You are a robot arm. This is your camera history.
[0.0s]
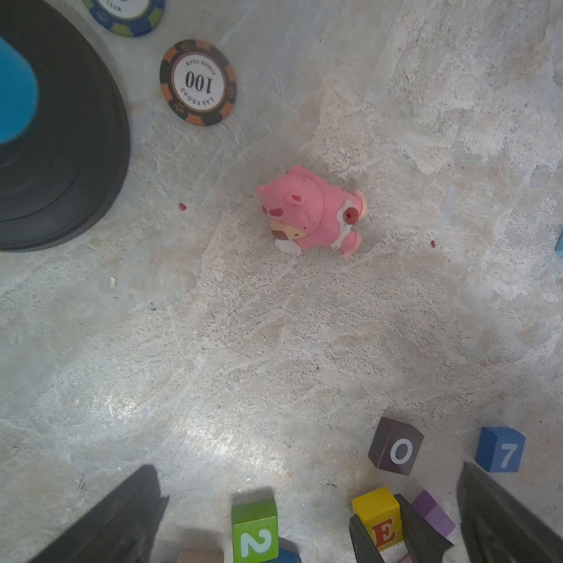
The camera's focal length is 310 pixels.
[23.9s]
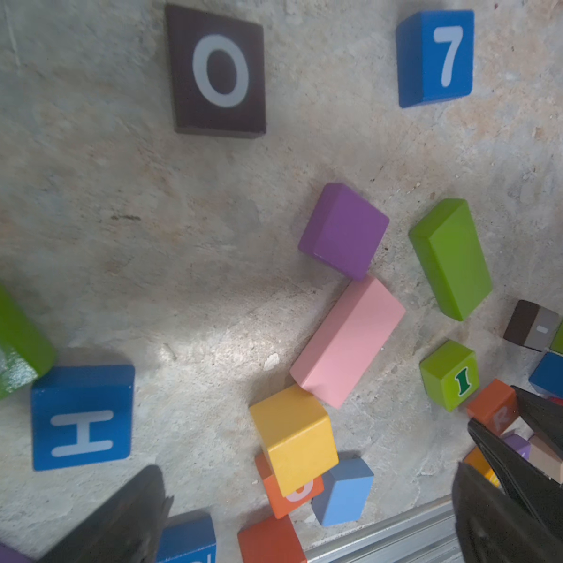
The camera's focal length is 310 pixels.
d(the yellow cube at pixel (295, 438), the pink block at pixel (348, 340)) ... 1.8 inches
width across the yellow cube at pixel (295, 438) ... 1.2 inches
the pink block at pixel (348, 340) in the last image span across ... 1.2 inches
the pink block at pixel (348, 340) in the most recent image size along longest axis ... 2.3 inches
